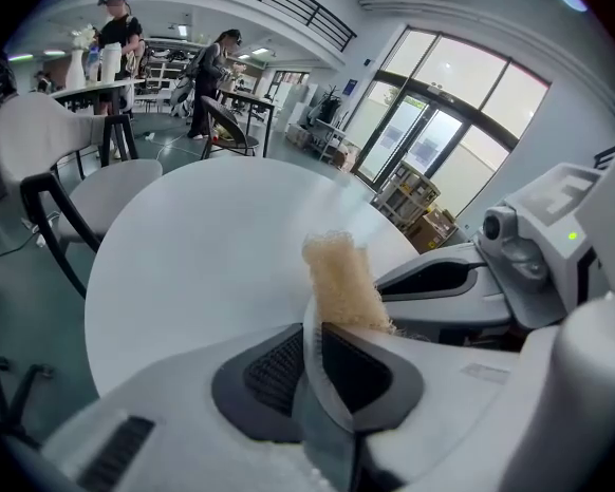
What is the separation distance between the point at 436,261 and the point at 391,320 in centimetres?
6.6

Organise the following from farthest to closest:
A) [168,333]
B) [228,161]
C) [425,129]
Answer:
1. [425,129]
2. [228,161]
3. [168,333]

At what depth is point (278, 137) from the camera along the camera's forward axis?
10.835ft

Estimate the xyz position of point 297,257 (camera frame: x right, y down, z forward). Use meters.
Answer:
(-0.010, 0.011, 0.158)

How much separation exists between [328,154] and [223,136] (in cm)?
289.6

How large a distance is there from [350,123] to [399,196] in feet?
9.46

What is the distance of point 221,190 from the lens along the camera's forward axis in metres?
0.17

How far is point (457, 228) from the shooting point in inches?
89.16

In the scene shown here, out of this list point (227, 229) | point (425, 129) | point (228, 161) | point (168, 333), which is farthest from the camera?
point (425, 129)

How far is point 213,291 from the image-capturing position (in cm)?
9.9

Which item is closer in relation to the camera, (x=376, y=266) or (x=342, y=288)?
(x=342, y=288)

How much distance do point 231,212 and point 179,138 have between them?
2646mm

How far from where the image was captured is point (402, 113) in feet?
9.18

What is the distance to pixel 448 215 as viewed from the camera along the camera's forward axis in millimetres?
2349

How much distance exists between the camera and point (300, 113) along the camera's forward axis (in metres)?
3.46

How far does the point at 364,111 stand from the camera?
3228 mm

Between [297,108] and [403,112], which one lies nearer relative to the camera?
[403,112]

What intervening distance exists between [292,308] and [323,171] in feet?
10.62

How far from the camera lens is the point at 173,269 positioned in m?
0.09

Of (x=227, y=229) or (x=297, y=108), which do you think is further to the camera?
(x=297, y=108)

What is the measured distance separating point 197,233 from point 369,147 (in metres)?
4.41

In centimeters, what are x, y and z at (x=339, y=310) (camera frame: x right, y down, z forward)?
(2.5, 5.0, 11.5)

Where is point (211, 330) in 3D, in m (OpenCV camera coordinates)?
(-0.059, 0.052, 0.083)
